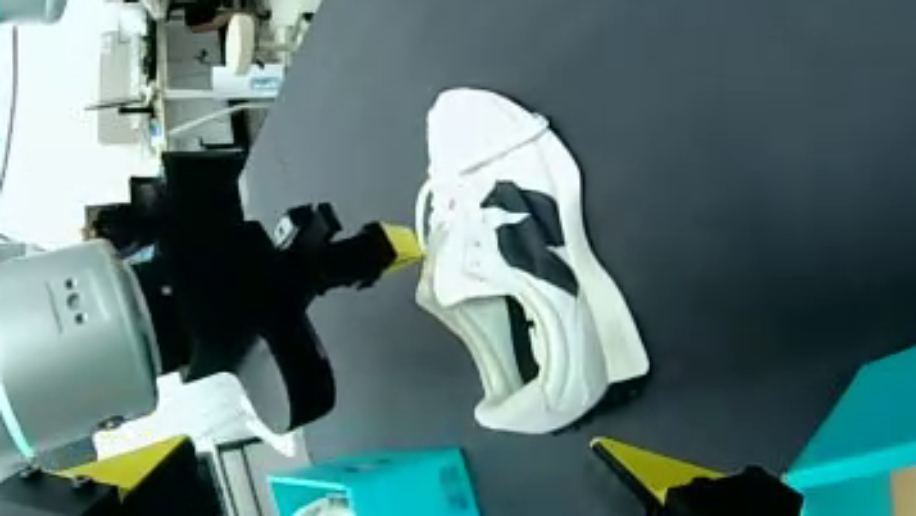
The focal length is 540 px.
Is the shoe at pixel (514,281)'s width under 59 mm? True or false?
false

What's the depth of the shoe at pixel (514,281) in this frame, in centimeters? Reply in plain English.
From where the picture was taken, the shoe at pixel (514,281) is about 35 cm away.

